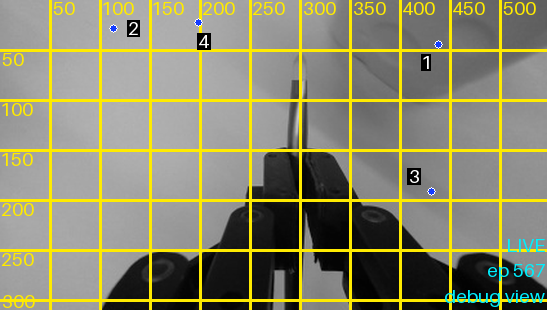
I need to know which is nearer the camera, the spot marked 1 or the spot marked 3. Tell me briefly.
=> The spot marked 1, by the look of it.
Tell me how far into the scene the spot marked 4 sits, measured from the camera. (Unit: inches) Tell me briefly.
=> Around 7 in.
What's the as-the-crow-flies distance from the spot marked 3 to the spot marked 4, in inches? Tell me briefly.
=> 7 in or so.
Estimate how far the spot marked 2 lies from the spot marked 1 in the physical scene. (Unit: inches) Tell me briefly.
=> Somewhere around 8 in.
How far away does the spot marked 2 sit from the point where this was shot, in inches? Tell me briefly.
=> The depth is 7 in.
